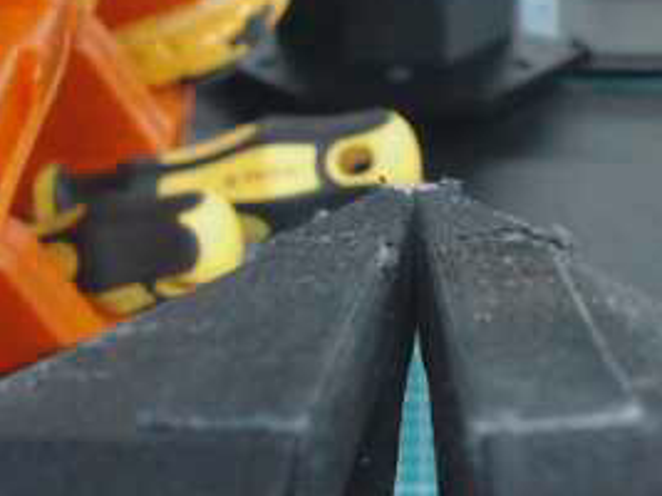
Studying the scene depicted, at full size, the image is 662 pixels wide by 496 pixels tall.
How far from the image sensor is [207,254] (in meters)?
0.380

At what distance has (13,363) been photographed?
1.199 ft

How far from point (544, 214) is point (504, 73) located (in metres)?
0.104

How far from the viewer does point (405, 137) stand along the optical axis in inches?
16.05

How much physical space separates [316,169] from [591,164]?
14.54 inches

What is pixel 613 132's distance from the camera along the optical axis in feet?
2.540

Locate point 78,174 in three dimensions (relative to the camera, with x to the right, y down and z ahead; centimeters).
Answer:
(-6.6, -1.9, 41.7)

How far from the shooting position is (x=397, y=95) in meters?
0.768

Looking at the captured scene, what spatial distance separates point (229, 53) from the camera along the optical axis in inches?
19.37

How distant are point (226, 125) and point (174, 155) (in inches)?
13.88

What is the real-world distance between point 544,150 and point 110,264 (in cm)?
40.9

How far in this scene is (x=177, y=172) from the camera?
410 mm

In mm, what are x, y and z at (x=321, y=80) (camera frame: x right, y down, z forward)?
(-5, -83, 782)

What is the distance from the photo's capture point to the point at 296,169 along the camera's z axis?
0.403 metres

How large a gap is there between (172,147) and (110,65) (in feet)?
0.108

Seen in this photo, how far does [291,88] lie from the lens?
30.66 inches

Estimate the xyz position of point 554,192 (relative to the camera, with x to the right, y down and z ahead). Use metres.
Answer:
(0.104, -0.026, 0.729)
